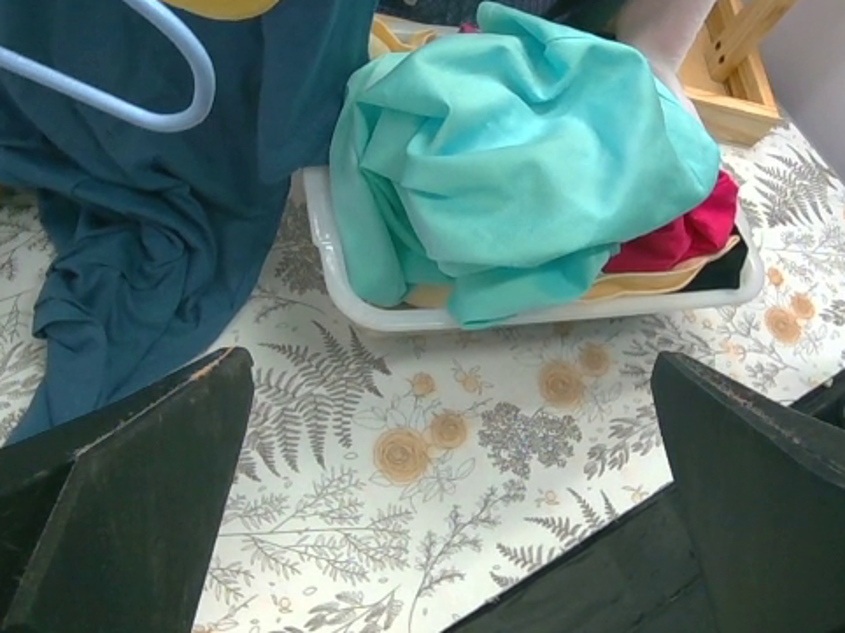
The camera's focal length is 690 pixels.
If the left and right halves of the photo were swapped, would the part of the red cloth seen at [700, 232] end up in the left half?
yes

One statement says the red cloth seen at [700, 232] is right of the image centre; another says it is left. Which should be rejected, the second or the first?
the second

